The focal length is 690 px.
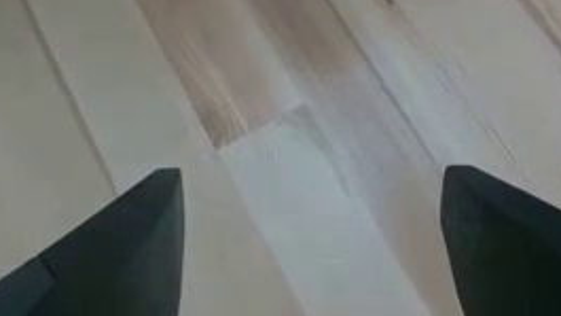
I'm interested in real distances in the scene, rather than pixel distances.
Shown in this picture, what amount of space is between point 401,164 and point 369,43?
5.6 centimetres

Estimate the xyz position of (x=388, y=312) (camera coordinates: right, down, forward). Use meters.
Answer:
(0.042, 0.060, 0.280)

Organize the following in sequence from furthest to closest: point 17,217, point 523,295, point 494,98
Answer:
1. point 494,98
2. point 17,217
3. point 523,295

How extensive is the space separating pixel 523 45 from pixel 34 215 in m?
0.225

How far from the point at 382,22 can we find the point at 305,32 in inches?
1.39

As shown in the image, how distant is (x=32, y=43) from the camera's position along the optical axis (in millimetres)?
300

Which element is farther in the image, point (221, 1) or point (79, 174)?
point (221, 1)

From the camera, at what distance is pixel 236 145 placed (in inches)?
11.56

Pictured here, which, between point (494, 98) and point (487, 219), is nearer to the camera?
point (487, 219)

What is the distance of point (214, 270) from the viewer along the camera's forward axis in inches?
11.06

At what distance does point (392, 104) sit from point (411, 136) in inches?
0.63

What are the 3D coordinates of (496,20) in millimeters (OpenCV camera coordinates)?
(99, -63, 314)

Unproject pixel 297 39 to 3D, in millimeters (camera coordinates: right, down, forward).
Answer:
(7, -54, 307)

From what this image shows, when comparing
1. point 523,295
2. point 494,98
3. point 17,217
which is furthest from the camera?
point 494,98

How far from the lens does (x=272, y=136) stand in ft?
0.968

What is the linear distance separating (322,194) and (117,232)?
212 millimetres

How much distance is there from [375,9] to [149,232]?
0.817 feet

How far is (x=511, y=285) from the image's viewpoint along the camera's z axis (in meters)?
0.087

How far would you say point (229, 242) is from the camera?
0.931 feet

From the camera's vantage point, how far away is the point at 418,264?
0.286 meters

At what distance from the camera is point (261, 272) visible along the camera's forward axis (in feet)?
0.924

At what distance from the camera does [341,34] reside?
0.308 metres

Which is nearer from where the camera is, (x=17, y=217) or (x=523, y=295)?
(x=523, y=295)
